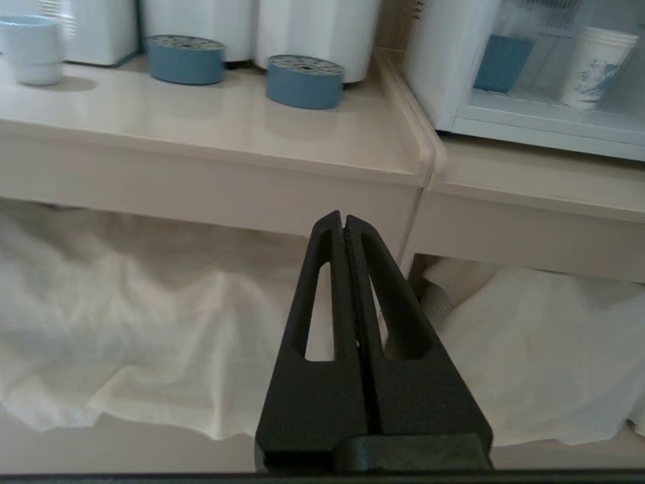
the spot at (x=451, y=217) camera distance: 53.5 centimeters
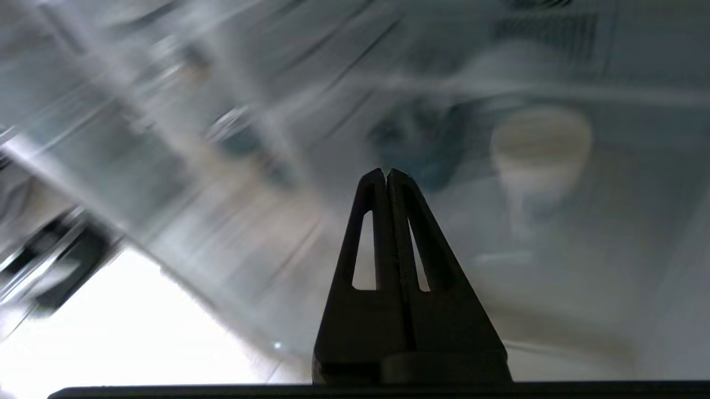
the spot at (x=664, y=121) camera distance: 31.9 centimeters
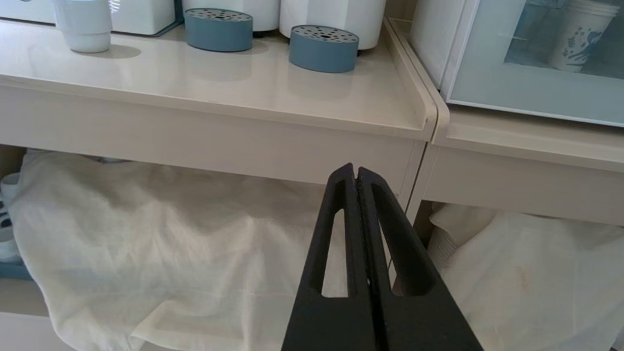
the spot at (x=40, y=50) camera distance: 58.8 centimeters
